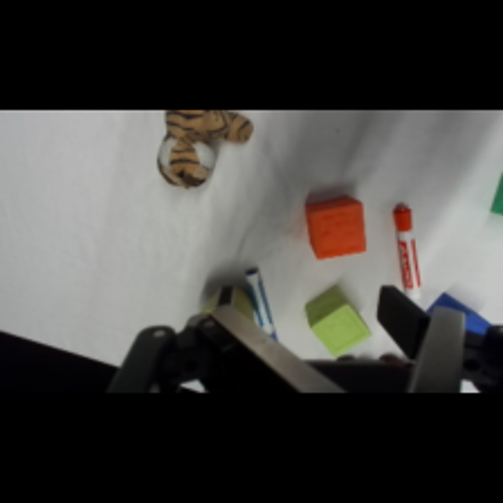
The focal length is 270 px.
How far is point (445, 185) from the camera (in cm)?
32.6
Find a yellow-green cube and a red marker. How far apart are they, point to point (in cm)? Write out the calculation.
Yellow-green cube: pixel (333, 317), depth: about 33.3 cm
Red marker: pixel (407, 250), depth: about 34.0 cm
Difference in the image plane: about 12.6 cm
Depth difference = 34.0 - 33.3 = 0.7 cm
Total distance = sqrt(difference in the image plane^2 + depth difference^2) = sqrt(12.6^2 + 0.7^2) = 12.6 cm
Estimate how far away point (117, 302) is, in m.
0.41
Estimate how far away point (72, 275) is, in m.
0.39
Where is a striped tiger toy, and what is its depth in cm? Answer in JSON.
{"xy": [187, 160], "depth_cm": 28.3}
